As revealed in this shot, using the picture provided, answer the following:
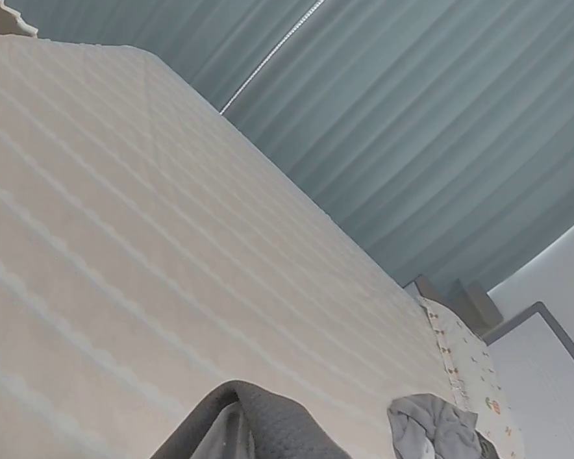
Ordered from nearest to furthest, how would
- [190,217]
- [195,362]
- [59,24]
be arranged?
[195,362] → [190,217] → [59,24]

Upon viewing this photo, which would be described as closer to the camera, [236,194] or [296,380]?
[296,380]

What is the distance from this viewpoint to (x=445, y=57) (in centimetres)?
128.6

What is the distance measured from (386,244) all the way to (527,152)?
84.0 centimetres

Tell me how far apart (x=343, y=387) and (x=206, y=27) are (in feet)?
4.772

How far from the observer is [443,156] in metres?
1.471

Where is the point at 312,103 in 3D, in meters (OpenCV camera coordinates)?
(0.117, -0.552, 1.424)

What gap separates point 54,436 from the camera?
203 millimetres

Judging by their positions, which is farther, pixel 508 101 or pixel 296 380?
pixel 508 101

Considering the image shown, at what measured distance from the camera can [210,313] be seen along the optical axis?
447mm

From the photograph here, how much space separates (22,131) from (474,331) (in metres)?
1.894

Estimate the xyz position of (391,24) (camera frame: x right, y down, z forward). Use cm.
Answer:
(44.7, -85.4, 125.6)

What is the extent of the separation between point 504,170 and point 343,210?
0.818 metres

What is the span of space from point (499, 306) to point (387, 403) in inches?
52.93

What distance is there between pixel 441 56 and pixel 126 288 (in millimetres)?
1496

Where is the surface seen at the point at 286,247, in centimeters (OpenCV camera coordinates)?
(-0.2, 4.1, 79.3)

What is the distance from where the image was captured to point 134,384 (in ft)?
0.959

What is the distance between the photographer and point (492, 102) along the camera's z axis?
4.406 feet

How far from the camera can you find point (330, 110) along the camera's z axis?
143.0 cm

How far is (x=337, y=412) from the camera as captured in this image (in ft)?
1.656

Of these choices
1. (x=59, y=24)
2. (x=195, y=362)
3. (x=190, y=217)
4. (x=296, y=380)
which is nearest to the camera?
(x=195, y=362)

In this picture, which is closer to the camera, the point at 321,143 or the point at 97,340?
the point at 97,340

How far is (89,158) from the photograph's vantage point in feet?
1.524
